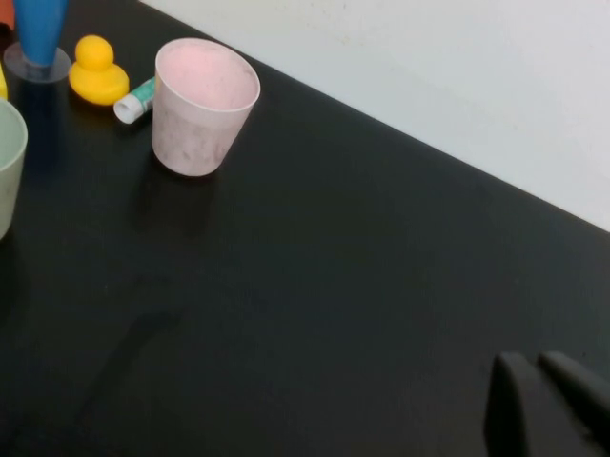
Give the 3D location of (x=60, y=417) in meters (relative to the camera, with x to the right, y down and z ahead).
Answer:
(-0.139, 0.107, 0.341)

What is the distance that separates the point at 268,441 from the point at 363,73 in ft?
1.347

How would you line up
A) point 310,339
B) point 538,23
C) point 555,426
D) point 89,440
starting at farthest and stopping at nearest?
1. point 538,23
2. point 310,339
3. point 89,440
4. point 555,426

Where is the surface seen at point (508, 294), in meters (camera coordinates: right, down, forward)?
(0.201, 0.057, 0.553)

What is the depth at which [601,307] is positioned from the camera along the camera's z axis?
0.595 m

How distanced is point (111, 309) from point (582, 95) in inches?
19.76

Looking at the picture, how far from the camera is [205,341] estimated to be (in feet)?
1.327

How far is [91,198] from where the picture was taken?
439 millimetres

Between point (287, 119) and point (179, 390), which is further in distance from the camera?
point (287, 119)

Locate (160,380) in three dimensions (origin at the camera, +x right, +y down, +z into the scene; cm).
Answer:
(-8.9, 9.4, 37.6)

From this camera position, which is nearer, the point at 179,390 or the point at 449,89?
the point at 179,390

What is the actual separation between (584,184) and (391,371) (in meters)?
0.371

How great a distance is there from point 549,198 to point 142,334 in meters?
0.513

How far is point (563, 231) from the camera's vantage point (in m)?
0.650

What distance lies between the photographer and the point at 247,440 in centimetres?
37.5

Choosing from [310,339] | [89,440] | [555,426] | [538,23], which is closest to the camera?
[555,426]

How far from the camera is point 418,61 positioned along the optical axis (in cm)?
60.6

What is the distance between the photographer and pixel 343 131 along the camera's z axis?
1.997ft

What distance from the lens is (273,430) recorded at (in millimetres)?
385

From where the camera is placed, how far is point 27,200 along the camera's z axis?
41.8 cm

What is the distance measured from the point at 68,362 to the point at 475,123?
48.4 centimetres

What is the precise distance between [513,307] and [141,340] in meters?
0.346
